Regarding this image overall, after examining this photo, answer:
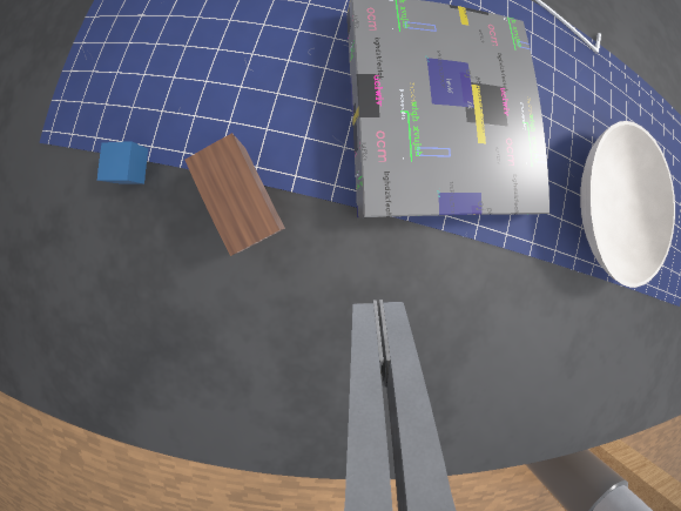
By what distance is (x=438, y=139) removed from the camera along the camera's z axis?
19.1 centimetres

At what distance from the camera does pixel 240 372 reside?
225mm

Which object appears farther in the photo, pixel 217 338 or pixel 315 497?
pixel 315 497

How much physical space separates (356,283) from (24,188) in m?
0.29

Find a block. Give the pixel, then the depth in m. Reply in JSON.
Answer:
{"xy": [234, 194], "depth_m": 0.171}

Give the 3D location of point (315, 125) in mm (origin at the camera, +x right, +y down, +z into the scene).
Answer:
(-17, -85, 211)

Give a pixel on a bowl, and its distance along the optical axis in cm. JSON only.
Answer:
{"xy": [628, 203], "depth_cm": 23.8}

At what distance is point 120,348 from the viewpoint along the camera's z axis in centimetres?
21.4

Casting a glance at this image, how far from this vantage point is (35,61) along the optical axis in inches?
7.07

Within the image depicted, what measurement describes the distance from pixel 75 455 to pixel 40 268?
4.247 feet

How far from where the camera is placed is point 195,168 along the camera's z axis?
6.59 inches

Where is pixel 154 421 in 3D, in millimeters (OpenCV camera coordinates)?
(-150, 134, 222)

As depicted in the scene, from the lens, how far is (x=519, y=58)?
0.626 ft

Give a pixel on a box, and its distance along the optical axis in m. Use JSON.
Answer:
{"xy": [443, 111], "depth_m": 0.190}

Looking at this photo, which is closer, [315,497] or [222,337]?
[222,337]

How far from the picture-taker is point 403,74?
0.18 metres

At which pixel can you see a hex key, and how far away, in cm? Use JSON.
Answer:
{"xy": [572, 28], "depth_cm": 21.7}

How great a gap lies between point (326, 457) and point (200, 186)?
0.721ft

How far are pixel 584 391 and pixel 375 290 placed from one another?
0.25 m

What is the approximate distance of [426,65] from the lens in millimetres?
186

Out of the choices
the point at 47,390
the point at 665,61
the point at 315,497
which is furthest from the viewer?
the point at 315,497
